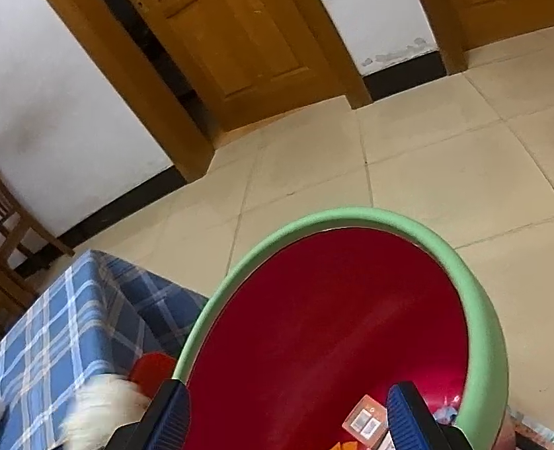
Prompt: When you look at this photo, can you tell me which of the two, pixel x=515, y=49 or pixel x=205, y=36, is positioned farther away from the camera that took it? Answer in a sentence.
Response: Pixel x=205, y=36 is deeper.

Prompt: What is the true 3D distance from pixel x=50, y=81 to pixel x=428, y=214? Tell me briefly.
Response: About 181 cm apart.

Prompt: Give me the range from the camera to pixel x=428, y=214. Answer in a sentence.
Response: The camera is 104 cm from pixel x=428, y=214.

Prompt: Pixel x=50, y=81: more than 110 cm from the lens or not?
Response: Yes.

